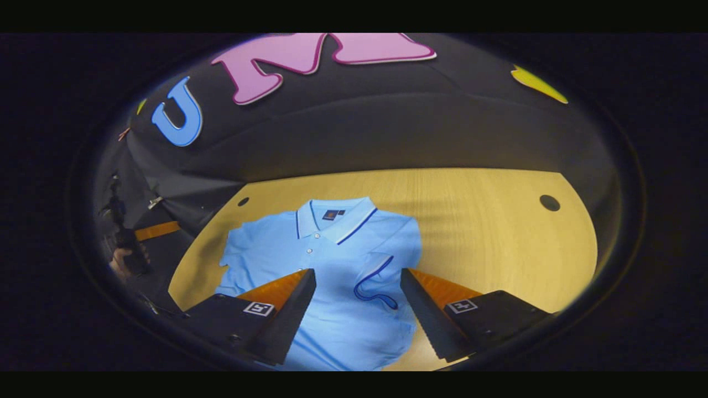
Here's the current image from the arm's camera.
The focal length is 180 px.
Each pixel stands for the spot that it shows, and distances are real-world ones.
range the spot at [293, 137] to the spot at [277, 162] = 15.2 cm.
the spot at [293, 137] camera distance = 41.1 cm.
point-to-point distance the spot at [452, 193]–the spot at [269, 208] = 53.9 cm.
real distance the spot at [487, 225] to the spot at [313, 308] = 37.4 cm.
camera distance the spot at [269, 208] minus the spot at [313, 308] = 28.5 cm.
